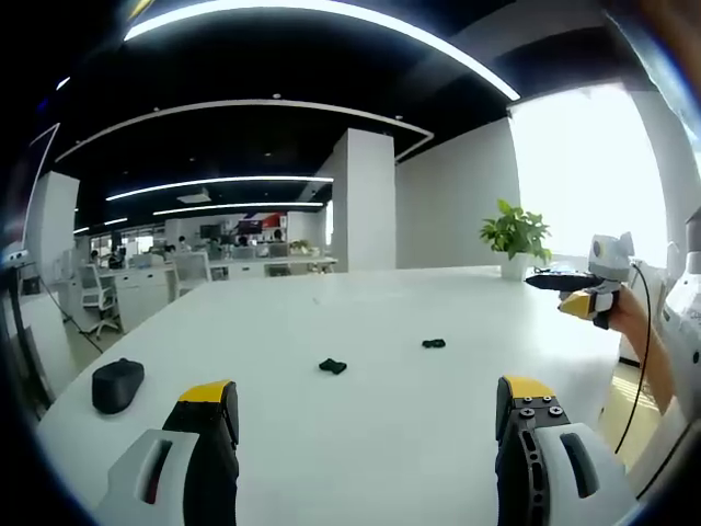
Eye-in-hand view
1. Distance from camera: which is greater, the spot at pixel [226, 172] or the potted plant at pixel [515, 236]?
That would be the spot at pixel [226, 172].
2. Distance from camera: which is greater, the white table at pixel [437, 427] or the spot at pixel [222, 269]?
That would be the spot at pixel [222, 269].
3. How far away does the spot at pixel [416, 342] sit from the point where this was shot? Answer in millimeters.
335 millimeters, roughly.
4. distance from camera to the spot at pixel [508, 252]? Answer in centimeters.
It's about 87.3 centimeters away.
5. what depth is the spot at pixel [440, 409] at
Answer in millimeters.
About 178 millimeters.
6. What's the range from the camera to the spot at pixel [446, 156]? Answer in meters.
Around 3.042 meters.
